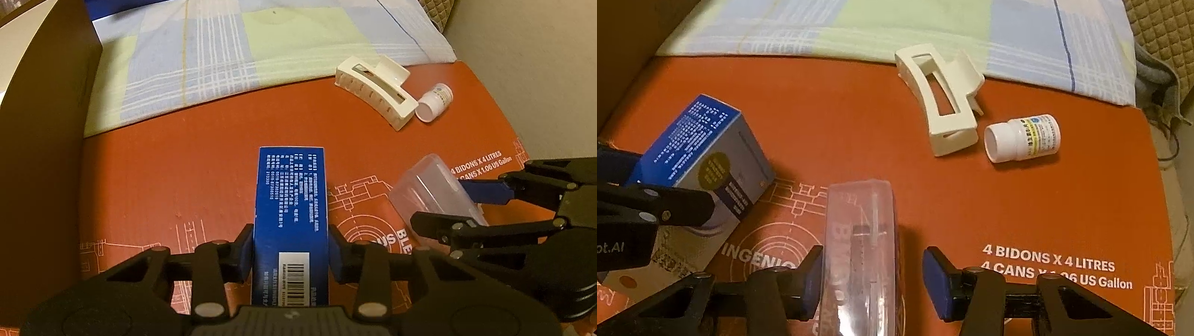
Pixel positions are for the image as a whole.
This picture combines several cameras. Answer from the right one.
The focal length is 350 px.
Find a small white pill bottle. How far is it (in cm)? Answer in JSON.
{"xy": [1022, 137], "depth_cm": 20.6}
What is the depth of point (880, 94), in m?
0.263
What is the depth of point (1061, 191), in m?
0.211
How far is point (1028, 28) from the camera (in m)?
0.296
